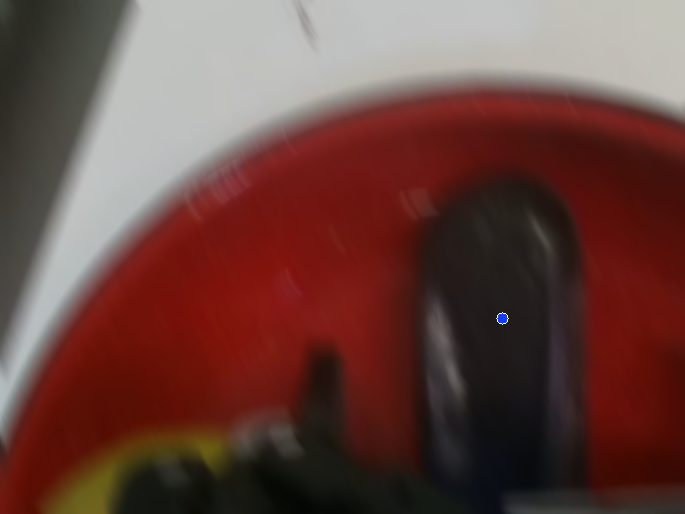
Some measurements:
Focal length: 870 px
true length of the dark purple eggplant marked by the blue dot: 8cm
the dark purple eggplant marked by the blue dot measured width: 4cm
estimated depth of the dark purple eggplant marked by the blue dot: 21cm
